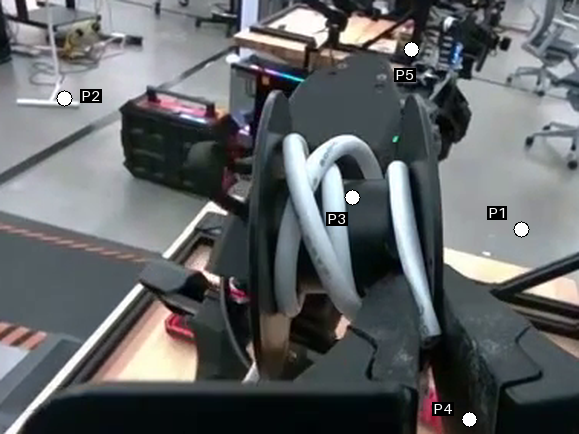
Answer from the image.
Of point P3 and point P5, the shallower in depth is point P3.
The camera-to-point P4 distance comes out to 0.07 m.
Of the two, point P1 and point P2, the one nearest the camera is point P1.
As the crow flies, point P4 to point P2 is 3.92 m.
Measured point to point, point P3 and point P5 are 2.49 m apart.
